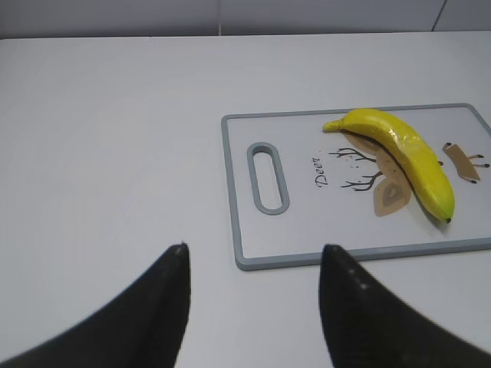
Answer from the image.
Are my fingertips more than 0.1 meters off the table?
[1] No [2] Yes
[2] Yes

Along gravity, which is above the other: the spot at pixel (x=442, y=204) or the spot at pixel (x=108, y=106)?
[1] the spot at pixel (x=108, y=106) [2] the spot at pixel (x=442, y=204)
[2] the spot at pixel (x=442, y=204)

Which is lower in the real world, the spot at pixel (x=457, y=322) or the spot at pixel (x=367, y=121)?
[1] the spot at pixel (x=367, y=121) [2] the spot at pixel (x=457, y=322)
[2] the spot at pixel (x=457, y=322)

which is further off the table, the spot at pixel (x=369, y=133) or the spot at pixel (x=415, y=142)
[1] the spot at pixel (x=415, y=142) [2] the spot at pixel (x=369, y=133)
[1] the spot at pixel (x=415, y=142)

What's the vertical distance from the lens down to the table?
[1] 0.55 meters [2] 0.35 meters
[2] 0.35 meters

